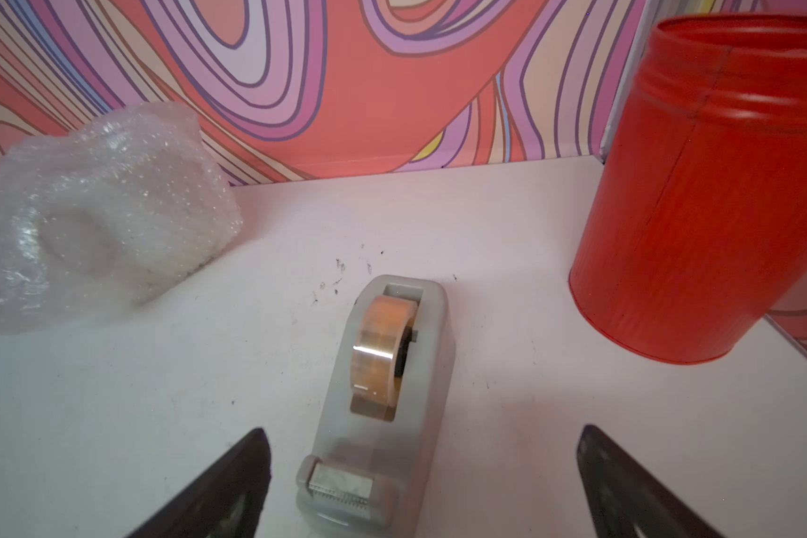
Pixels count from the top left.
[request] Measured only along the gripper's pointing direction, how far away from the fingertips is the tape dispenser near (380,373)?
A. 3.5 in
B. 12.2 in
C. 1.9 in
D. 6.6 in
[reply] C.
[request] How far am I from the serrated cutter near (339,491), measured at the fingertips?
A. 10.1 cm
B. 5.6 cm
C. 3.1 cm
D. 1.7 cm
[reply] B.
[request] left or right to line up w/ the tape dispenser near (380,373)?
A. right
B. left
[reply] B.
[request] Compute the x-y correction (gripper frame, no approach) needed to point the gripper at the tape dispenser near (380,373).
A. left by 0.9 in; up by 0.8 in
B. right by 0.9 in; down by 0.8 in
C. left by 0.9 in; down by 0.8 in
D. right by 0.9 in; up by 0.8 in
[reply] C.
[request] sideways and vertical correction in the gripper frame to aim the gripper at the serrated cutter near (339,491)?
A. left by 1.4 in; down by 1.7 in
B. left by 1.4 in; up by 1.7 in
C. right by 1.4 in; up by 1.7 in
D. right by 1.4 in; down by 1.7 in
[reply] A.
